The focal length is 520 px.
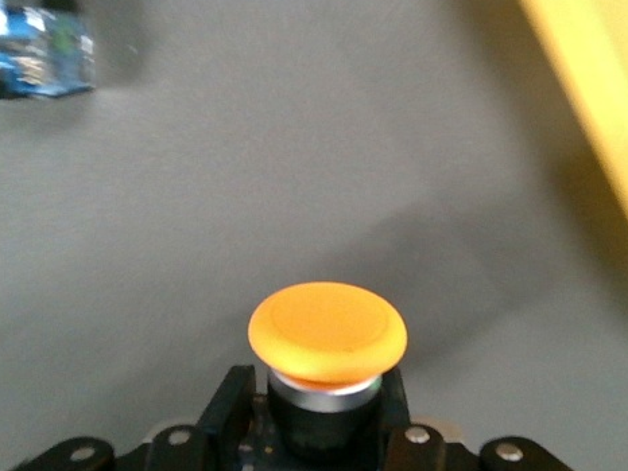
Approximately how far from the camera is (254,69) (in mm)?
180

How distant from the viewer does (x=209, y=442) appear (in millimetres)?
123

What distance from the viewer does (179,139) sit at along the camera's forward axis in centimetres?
18.7

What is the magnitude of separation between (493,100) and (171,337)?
0.155m

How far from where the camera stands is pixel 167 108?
0.183 metres

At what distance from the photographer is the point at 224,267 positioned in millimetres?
204

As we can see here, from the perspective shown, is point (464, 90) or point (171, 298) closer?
point (464, 90)

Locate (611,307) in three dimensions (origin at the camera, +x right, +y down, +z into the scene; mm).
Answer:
(127, 31, 217)

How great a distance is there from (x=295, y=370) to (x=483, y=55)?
128mm

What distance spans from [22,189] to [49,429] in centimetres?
10.5

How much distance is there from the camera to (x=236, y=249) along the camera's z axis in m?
0.202

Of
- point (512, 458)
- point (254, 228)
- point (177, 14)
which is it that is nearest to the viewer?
point (512, 458)

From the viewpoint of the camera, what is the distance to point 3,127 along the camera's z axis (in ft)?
0.601

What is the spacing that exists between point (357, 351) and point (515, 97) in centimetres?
11.7

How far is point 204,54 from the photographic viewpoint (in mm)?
178

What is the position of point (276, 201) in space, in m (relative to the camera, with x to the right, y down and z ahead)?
(-0.014, -0.013, 0.196)

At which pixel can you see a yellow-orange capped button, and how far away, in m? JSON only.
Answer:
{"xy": [326, 358], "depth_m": 0.124}

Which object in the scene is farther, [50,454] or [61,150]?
[61,150]
